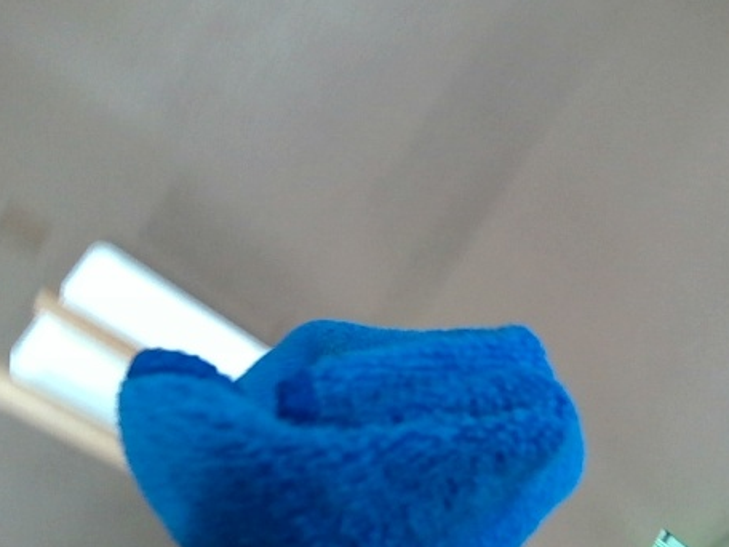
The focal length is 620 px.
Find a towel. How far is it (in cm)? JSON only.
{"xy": [354, 498], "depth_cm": 7.5}
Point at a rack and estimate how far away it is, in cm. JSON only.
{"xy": [99, 344], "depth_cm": 35.3}
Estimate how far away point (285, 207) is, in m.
0.482
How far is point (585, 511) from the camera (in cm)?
62.5
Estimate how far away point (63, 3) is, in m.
0.413
